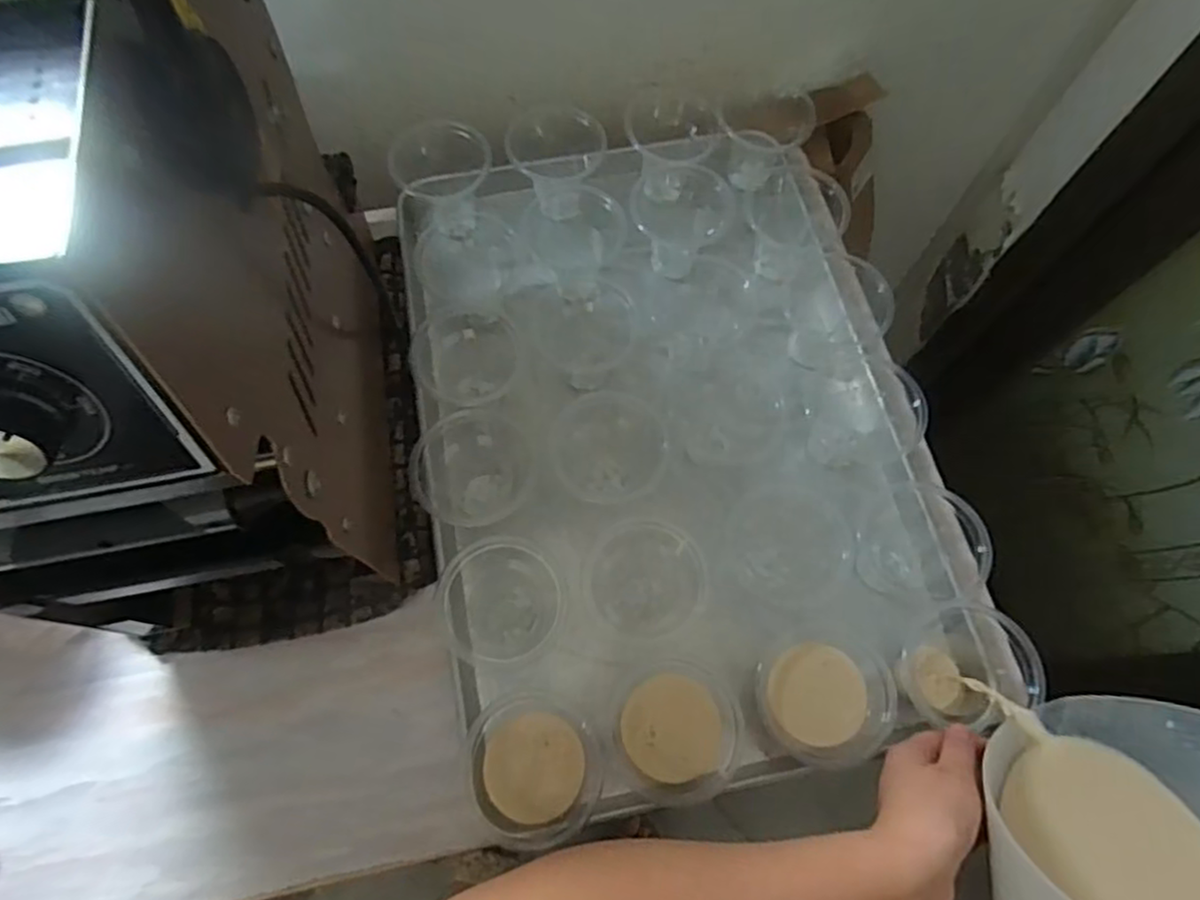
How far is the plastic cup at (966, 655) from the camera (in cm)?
49.5
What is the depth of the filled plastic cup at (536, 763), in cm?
47.7
